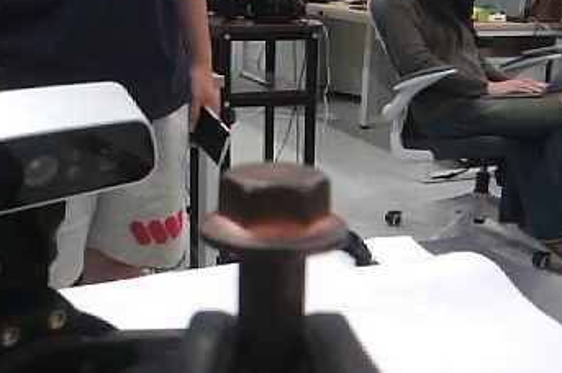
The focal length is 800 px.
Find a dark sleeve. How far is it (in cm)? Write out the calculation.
Position in the image: (403, 30)
Endpoints: (382, 22), (481, 94)
Apparent span = √((481 − 382)² + (94 − 22)²) = 122 px
True span ≈ 46.0 cm
Distance from the camera = focal length × true span ÷ apparent span = 800 × 46.0 ÷ 122 = 301.6 cm
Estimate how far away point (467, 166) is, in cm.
308.5
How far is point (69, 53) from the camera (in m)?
1.201
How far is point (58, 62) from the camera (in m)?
1.201
